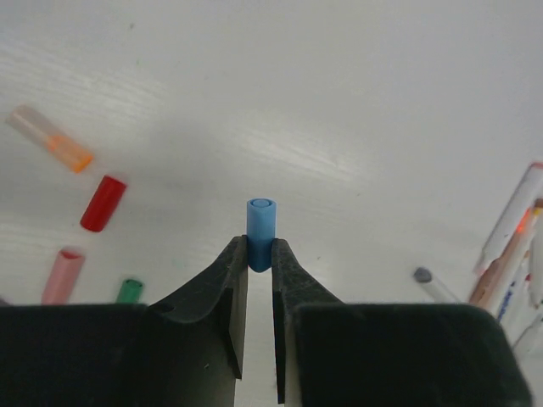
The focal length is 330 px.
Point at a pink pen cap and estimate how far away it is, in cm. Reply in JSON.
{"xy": [70, 259], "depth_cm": 18.5}
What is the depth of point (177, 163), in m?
0.20
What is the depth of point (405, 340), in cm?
3.2
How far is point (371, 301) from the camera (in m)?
0.26
